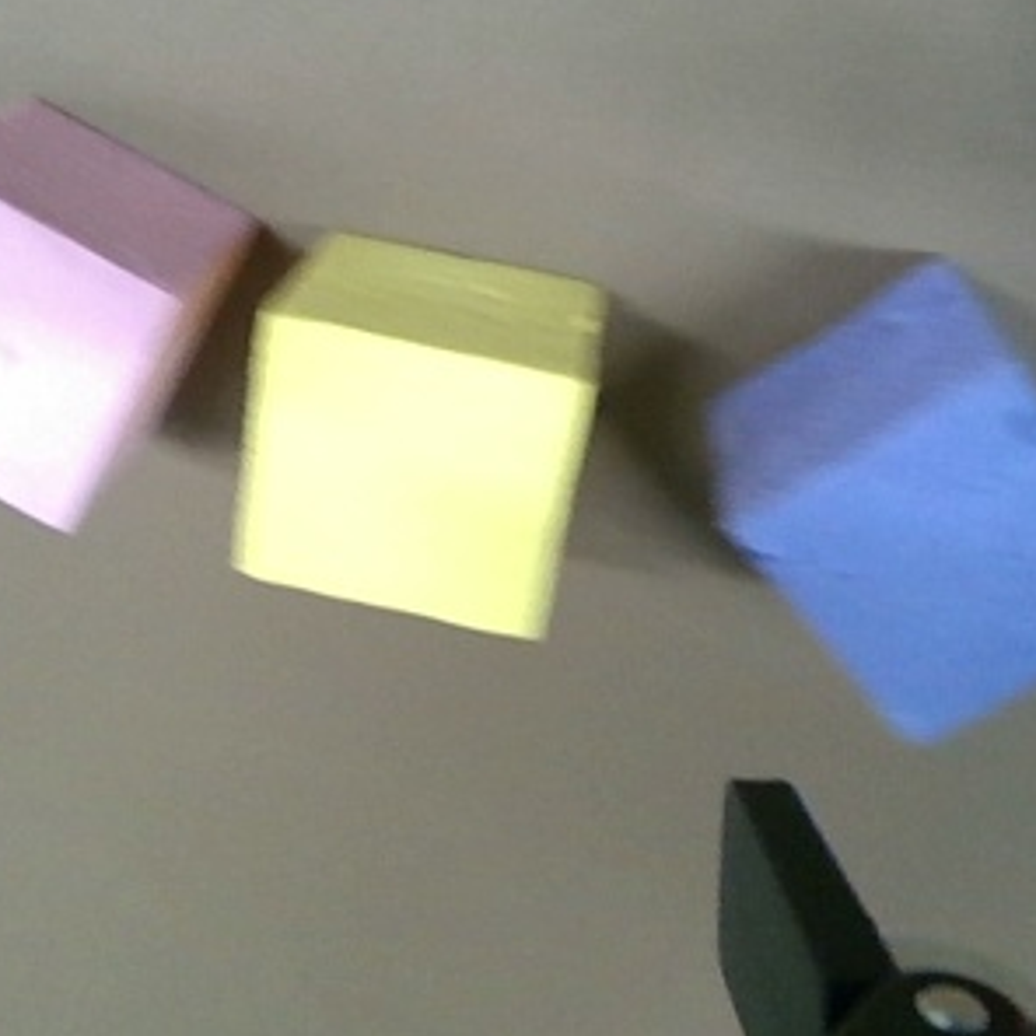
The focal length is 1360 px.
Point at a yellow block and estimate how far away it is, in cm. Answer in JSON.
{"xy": [418, 425], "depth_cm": 26.3}
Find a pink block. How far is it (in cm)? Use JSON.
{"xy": [36, 285], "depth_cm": 26.8}
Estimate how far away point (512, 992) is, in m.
0.387
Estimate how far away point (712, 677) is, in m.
0.340
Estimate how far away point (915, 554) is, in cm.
25.6
